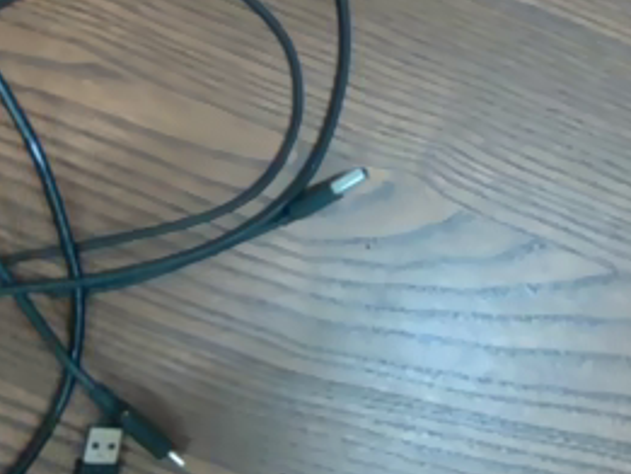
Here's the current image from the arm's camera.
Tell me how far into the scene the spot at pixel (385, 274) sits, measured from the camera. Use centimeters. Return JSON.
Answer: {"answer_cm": 29.9}
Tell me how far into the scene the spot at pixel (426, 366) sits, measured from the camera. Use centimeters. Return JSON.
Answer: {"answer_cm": 29.5}
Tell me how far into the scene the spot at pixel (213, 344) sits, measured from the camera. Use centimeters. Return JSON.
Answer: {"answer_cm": 28.8}
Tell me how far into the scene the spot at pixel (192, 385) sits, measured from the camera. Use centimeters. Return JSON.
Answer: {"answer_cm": 28.5}
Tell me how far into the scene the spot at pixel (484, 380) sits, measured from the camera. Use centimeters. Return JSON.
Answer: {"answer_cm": 29.7}
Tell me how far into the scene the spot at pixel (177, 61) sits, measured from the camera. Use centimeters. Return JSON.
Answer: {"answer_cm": 30.2}
